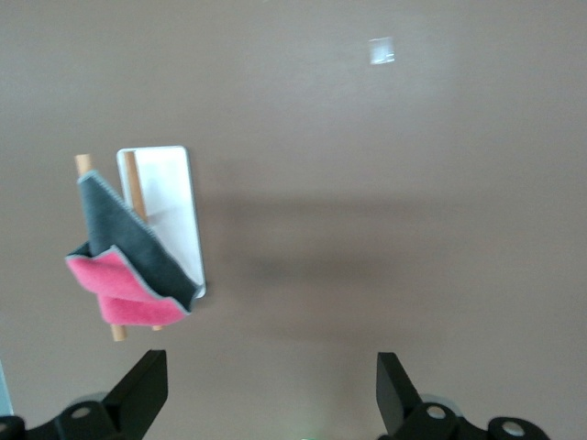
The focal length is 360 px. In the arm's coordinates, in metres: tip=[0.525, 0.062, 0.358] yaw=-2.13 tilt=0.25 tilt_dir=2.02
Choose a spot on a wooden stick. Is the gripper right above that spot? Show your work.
Wooden stick: at (135, 183)
Spot straight below the gripper: (322, 193)
Offset right in the image ≈ -0.220 m
Offset up in the image ≈ 0.032 m
Image right, in the arm's axes = (cos(yaw), sin(yaw)) = (cos(-2.13), sin(-2.13)) = (-0.531, -0.848)
Image up, in the arm's axes = (-sin(yaw), cos(yaw)) = (0.848, -0.531)
Move = offset right × image right + offset up × image up = -0.220 × (-0.531, -0.848) + 0.032 × (0.848, -0.531) = (0.144, 0.170) m
Goal = tip + move = (0.525, 0.062) + (0.144, 0.170) = (0.669, 0.232) m
Distance to move = √(0.144² + 0.170²) = 0.223 m
Lined up (within 0.02 m)? 0.223 ≥ 0.02, so no
